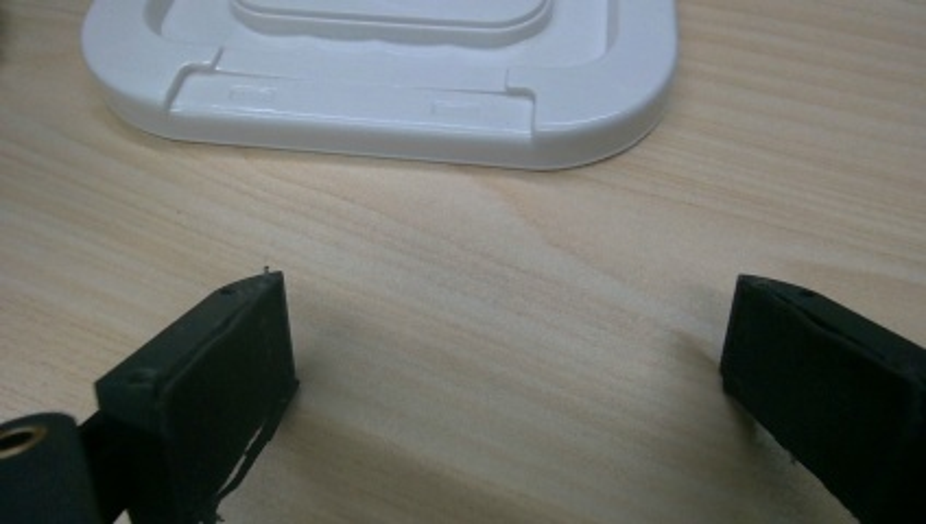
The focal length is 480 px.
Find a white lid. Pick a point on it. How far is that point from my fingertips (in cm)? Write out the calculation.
Where the fingertips would meet: pixel (499, 289), depth ≈ 11.2 cm
White lid: pixel (512, 81), depth ≈ 12.1 cm
Ahead = object depth - fingertip depth = 12.1 - 11.2 = 0.9 cm
Right of the fingertips ≈ 0.4 cm
Down from the fingertips ≈ -5.2 cm
Total distance = √(ahead² + right² + down²) = √(0.9² + 0.4² + (-5.2)²) = 5.3 cm
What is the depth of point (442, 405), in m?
0.096
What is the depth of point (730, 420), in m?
0.094
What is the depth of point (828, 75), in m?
0.139
